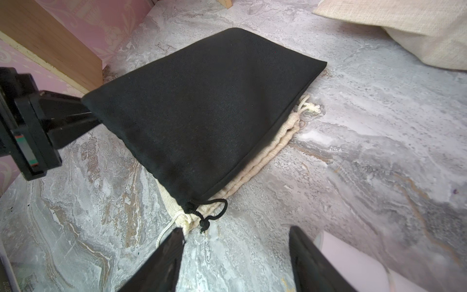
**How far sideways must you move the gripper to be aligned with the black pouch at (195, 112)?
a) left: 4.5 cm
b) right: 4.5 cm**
a

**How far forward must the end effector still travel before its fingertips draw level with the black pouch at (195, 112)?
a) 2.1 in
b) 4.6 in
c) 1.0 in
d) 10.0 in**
b

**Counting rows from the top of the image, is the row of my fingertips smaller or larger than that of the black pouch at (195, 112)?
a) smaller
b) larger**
b

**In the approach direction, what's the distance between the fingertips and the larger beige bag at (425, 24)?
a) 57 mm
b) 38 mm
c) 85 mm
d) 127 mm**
d

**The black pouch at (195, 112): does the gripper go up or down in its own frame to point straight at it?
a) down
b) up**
b

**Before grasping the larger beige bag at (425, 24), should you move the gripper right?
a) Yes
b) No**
a

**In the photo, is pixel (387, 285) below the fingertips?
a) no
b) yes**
b

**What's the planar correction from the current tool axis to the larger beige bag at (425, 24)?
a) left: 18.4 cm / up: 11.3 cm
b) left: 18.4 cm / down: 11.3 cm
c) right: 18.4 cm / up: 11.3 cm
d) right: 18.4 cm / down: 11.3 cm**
c

